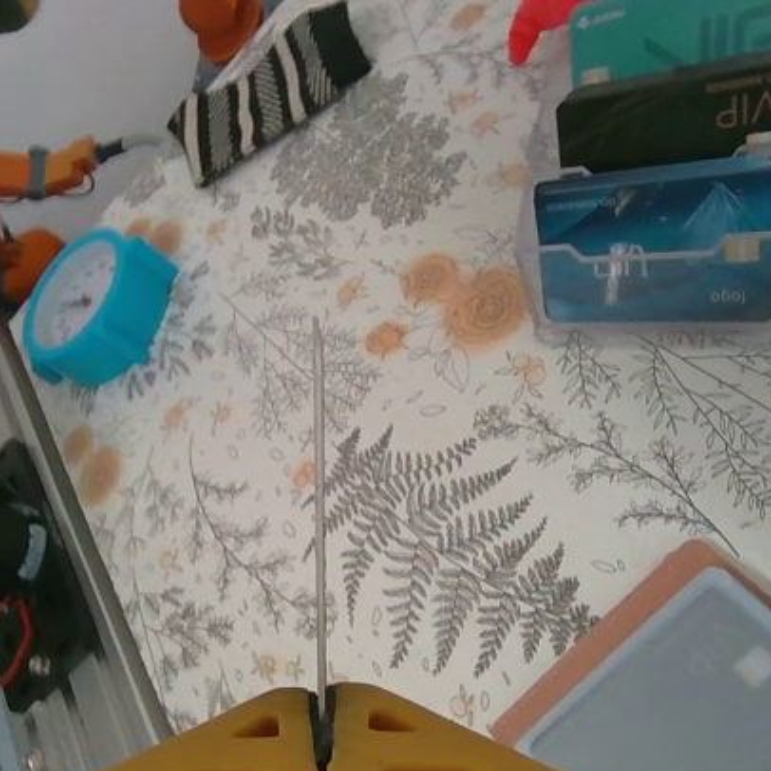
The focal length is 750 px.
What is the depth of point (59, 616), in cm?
43.6
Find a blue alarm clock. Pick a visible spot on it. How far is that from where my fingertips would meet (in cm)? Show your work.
Where the fingertips would meet: at (325, 727), depth: about 9.4 cm
Blue alarm clock: at (101, 302), depth: about 48.7 cm
Forward = object depth - fingertip depth = 48.7 - 9.4 = 39.3 cm
Right of the fingertips: about -14.4 cm
Down from the fingertips: about -13.3 cm
Total distance = sqrt(forward^2 + right^2 + down^2) = sqrt(39.3^2 + (-14.4)^2 + (-13.3)^2) = 43.9 cm
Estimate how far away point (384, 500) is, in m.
0.351
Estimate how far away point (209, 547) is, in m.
0.402
